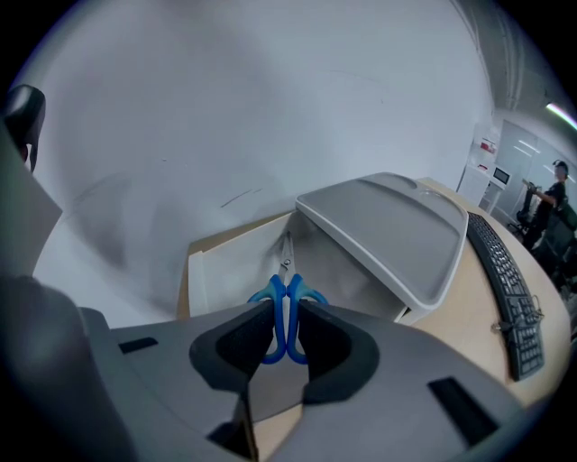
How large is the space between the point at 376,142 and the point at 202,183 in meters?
0.430

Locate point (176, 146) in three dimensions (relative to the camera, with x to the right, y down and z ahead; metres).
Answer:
(-0.189, -0.149, 0.169)

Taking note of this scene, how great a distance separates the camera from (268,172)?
0.257 meters

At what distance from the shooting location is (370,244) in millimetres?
107

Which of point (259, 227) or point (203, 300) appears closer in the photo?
point (203, 300)

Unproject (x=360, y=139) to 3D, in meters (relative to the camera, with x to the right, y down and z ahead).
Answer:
(0.177, -0.232, 0.270)

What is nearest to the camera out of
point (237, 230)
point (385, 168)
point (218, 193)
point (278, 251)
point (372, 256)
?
point (372, 256)

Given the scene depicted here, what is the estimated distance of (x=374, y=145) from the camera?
291mm

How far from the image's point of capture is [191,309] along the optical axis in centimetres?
9.1

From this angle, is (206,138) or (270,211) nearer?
(206,138)

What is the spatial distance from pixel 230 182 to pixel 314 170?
18.1cm

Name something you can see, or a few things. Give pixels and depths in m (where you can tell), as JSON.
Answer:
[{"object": "grey lid", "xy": [389, 234], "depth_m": 0.114}, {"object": "black keyboard", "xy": [510, 281]}, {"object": "white panel", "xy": [225, 265], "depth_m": 0.163}, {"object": "grey box", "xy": [347, 275]}]

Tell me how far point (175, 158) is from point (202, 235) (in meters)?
0.171

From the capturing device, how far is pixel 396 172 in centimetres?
37.5

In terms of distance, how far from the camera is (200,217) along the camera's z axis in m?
0.259

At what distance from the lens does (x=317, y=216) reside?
146 millimetres

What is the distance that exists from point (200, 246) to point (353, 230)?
285 millimetres

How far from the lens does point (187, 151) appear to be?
18.2cm
